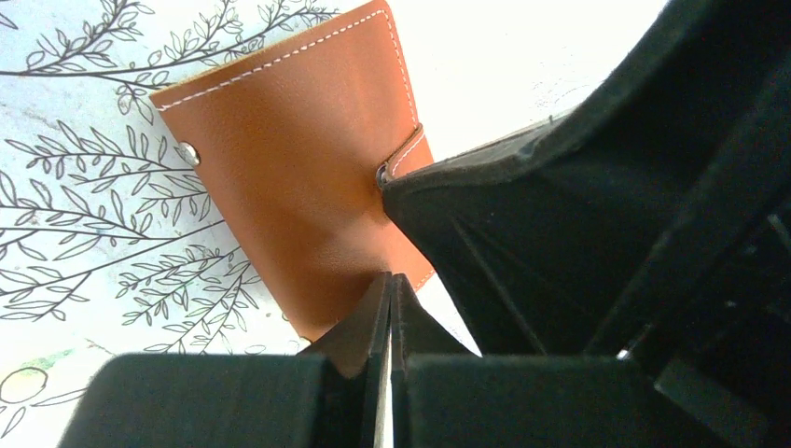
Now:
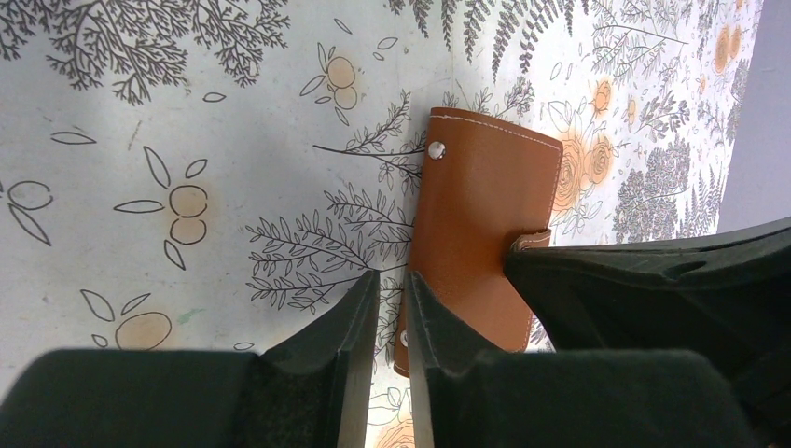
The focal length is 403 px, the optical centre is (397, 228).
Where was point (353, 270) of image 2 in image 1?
[121, 246]
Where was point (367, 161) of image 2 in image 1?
[84, 85]
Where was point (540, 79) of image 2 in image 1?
out of view
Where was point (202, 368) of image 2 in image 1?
on the gripper
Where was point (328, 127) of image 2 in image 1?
out of view
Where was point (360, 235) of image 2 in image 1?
[114, 196]
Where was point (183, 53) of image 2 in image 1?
out of view
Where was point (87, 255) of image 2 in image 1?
out of view
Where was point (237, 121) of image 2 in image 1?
out of view
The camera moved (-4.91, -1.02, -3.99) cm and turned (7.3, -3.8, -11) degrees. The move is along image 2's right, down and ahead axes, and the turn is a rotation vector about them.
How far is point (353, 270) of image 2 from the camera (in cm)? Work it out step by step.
Same point in image 1: (121, 246)
Lens distortion: small
Without the rotation = (121, 246) rotated by (-7.3, 3.8, 11) degrees = (154, 247)
Shift in x = 154 − 353 = -199 px
Pixels from centre = 154 − 397 = -243 px
Depth = (focal length × move right − pixels from centre × move ahead) / shift = (403 × (-4.91) − (-243) × (-3.99)) / (-199) = (-1978.73 − 969.57) / (-199) = -2948.3 / (-199) = 14.8 cm
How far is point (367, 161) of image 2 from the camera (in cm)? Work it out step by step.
Same point in image 1: (84, 85)
Lens distortion: small
Without the rotation = (84, 85) rotated by (-7.3, 3.8, 11) degrees = (162, 96)
Shift in x = 162 − 367 = -205 px
Pixels from centre = 162 − 397 = -235 px
Depth = (focal length × move right − pixels from centre × move ahead) / shift = (403 × (-4.91) − (-235) × (-3.99)) / (-205) = (-1978.73 − 937.65) / (-205) = -2916.38 / (-205) = 14.2 cm
